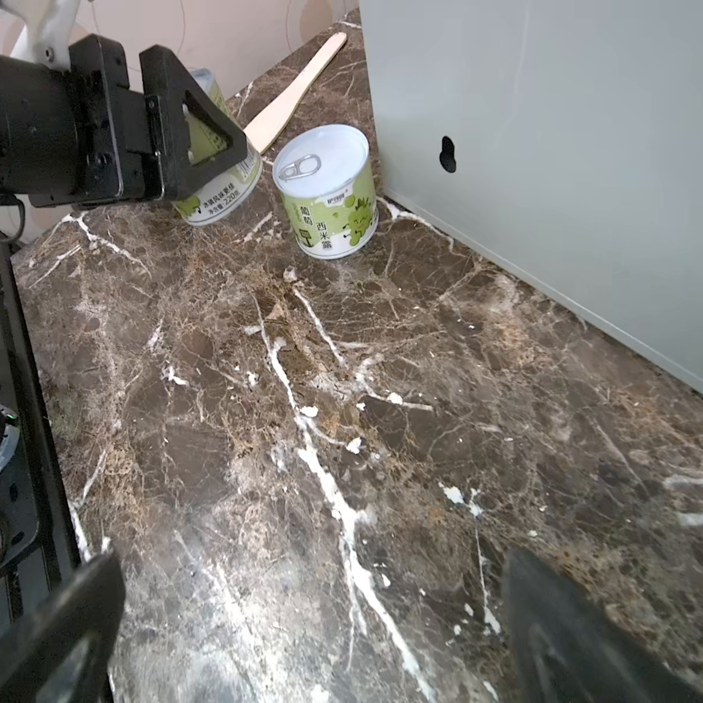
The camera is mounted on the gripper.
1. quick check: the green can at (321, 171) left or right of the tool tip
right
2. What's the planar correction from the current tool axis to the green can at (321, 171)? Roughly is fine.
0.01 m right; 0.06 m up
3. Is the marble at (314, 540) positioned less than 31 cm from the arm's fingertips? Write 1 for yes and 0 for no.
1
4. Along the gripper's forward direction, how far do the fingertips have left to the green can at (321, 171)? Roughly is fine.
0.25 m
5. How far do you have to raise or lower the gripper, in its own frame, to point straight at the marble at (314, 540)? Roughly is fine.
0.11 m down
